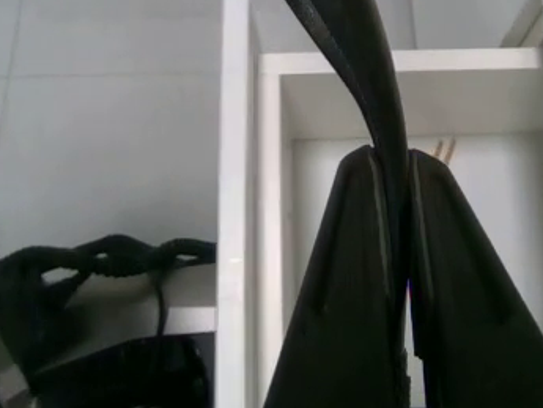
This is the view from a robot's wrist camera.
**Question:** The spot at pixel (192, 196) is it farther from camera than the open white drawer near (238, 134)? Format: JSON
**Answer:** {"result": true}

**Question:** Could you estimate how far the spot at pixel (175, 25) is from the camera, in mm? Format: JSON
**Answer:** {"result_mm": 1021}

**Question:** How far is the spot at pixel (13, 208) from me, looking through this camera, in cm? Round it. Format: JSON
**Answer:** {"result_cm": 99}

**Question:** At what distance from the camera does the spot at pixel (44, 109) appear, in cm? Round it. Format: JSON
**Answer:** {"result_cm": 103}

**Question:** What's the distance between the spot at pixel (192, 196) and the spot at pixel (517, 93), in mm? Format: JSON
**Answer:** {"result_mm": 628}

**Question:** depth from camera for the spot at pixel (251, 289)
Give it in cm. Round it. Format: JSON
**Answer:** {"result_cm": 34}

